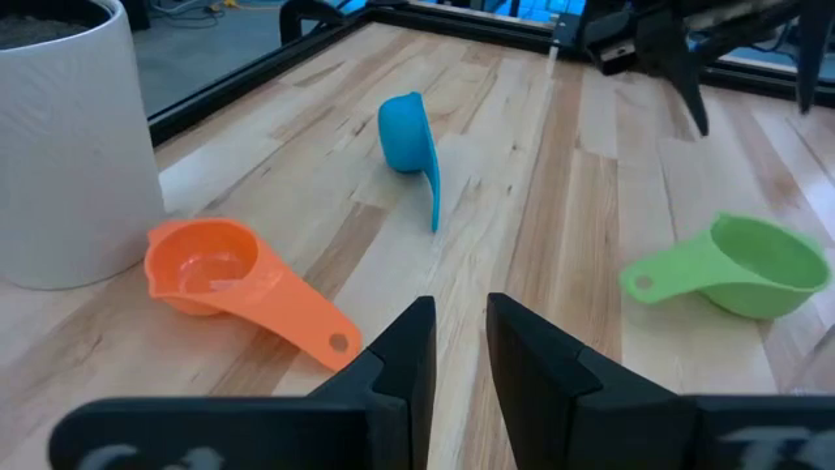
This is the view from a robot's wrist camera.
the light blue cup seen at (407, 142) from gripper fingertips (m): 0.255
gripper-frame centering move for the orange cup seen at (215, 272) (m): left 0.138, down 0.053
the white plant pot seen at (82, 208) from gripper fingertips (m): 0.234
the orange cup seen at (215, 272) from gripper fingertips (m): 0.205
